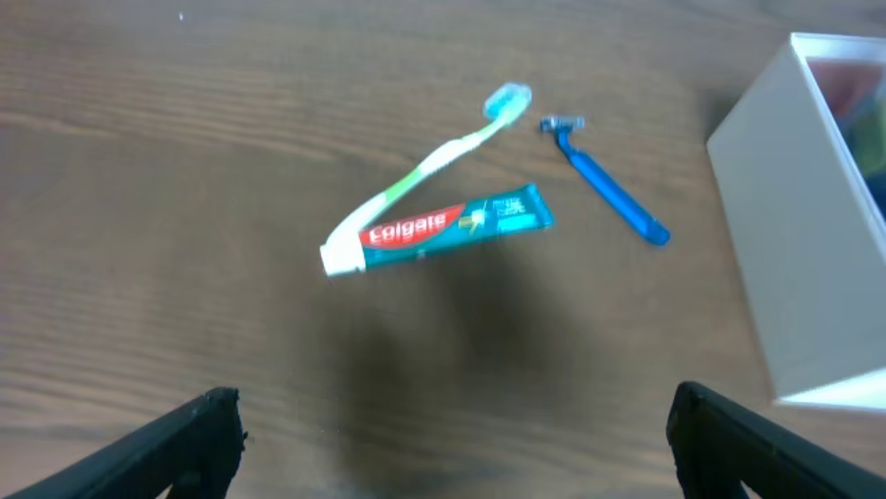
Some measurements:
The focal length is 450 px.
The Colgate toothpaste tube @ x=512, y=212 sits 28.6 centimetres from the camera.
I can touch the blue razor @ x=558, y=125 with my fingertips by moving 7.9 centimetres to the right, 1.2 centimetres up and 25.3 centimetres forward.
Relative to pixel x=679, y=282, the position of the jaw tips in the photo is lower.
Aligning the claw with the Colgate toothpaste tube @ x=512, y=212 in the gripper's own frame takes 4.3 centimetres to the right and 3.2 centimetres down.
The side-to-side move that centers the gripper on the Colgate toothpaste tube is 4.3 centimetres to the right.
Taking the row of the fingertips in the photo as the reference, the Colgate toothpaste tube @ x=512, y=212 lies above it.
